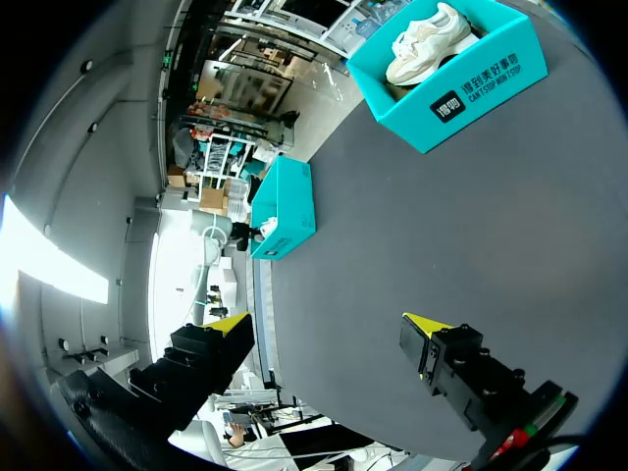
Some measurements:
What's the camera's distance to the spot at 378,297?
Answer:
438 mm.
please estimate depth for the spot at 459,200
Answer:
300 mm.
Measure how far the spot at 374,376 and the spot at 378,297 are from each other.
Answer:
199 mm.
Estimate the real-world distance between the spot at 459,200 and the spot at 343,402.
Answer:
605 mm.
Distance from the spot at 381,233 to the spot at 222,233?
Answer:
599 mm.
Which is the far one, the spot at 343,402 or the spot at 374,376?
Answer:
The spot at 343,402.
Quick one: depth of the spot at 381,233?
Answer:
452 mm.
